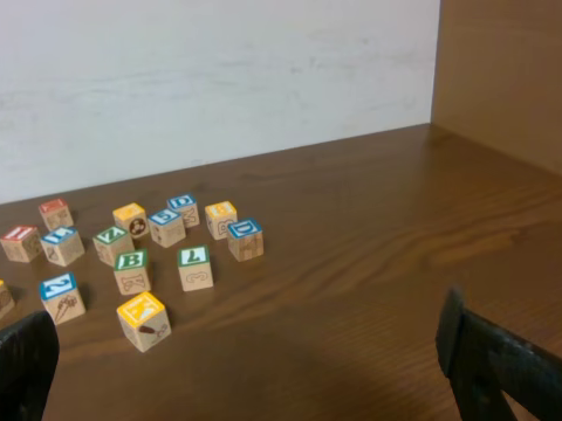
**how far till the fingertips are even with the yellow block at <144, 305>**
0.177 m

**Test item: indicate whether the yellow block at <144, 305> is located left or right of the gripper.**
left

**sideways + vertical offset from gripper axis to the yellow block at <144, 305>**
left: 0.082 m, down: 0.130 m

